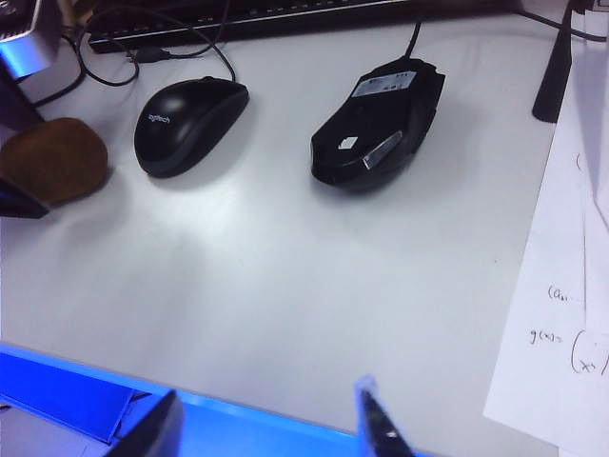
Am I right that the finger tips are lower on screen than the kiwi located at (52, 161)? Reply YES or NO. YES.
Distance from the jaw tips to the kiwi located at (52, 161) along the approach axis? 22.0 cm.
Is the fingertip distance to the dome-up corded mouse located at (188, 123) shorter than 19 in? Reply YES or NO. YES.
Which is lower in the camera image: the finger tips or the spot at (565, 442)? The spot at (565, 442).
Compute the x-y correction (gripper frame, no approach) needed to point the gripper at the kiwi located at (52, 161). Left: 17.7 cm, then down: 3.9 cm.
